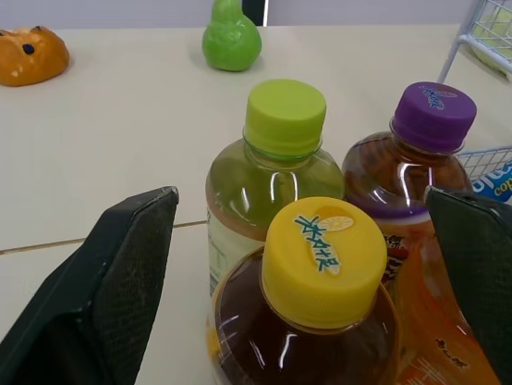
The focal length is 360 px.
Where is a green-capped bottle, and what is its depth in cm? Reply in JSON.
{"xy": [277, 167], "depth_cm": 13.9}
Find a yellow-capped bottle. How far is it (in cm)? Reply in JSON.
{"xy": [302, 311], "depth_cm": 8.3}
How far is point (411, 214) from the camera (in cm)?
15.1
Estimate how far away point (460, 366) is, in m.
0.12
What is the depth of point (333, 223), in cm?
9.0
